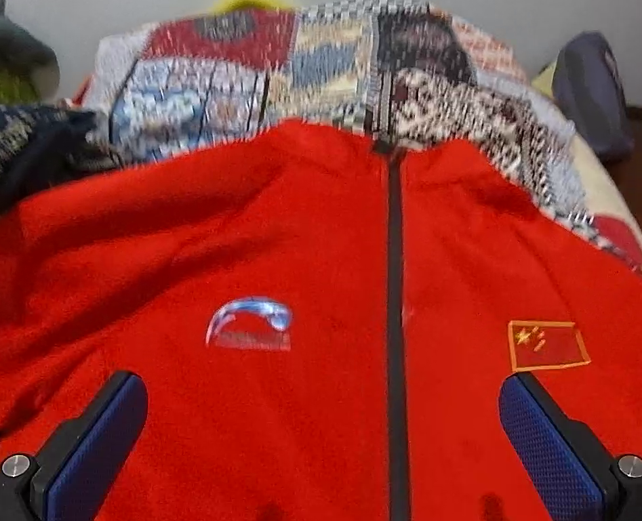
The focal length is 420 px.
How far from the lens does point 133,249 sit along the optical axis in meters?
0.297

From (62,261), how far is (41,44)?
1596 millimetres

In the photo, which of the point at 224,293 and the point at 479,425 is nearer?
the point at 479,425

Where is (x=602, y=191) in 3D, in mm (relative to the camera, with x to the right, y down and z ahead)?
(363, -89, 447)

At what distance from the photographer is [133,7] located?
1227 millimetres

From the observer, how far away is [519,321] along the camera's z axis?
10.67 inches

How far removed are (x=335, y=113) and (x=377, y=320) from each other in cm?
31.2

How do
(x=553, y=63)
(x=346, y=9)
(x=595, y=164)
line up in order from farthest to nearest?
1. (x=553, y=63)
2. (x=346, y=9)
3. (x=595, y=164)

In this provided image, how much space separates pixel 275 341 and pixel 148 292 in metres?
0.108

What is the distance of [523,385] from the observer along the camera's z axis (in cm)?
9.8

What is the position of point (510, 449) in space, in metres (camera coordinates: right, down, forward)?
(0.109, 0.109, 0.205)

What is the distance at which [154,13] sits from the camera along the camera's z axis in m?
1.252

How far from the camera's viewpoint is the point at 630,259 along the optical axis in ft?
1.224

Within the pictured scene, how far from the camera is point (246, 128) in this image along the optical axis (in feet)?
1.855

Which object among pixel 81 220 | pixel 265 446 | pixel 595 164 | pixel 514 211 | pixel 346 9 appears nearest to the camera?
pixel 265 446

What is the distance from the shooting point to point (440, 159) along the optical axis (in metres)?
0.366

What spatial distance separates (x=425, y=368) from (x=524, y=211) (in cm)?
19.5

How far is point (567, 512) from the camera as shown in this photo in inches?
2.61

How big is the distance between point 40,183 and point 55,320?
0.113 meters

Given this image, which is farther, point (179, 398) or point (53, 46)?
point (53, 46)

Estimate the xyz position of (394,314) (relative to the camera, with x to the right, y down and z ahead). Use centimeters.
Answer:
(4.9, 3.6, 27.5)

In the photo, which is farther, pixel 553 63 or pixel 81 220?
pixel 553 63

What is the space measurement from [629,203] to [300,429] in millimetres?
1320
